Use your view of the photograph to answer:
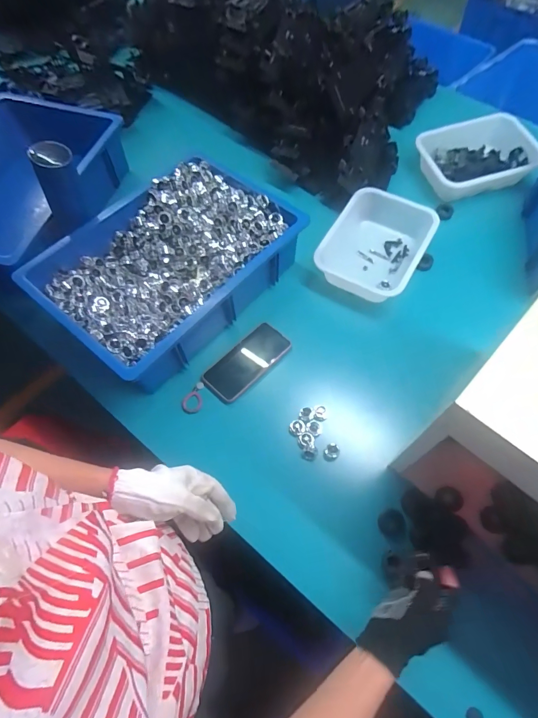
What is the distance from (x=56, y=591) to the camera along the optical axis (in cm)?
23.7

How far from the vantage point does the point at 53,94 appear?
1.031m

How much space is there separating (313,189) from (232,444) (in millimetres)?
648

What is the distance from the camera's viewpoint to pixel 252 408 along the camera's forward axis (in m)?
0.659

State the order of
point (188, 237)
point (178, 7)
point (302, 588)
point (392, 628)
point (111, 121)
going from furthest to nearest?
1. point (178, 7)
2. point (111, 121)
3. point (188, 237)
4. point (302, 588)
5. point (392, 628)

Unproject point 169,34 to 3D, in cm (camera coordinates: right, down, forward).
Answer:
(-27.6, -89.2, 111.8)

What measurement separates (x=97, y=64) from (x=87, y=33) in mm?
317

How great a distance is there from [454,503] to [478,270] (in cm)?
50.4

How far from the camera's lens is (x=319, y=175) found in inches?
36.43

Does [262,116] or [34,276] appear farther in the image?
[262,116]

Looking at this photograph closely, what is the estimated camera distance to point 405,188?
1.071m

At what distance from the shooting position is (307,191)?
93.0 cm

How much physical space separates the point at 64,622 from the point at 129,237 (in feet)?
2.360

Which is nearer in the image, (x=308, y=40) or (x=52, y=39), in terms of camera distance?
(x=308, y=40)

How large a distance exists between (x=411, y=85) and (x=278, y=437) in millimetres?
1082

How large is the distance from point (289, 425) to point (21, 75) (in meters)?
1.311

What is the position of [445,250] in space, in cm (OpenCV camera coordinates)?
(39.0, -22.9, 82.4)

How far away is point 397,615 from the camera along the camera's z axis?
0.387 meters

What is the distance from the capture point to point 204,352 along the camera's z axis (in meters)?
0.719

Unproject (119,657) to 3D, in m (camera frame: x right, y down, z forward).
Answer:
(-0.106, 0.214, 0.245)

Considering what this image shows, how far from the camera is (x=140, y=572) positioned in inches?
14.03

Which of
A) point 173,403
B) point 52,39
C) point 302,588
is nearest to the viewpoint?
point 302,588
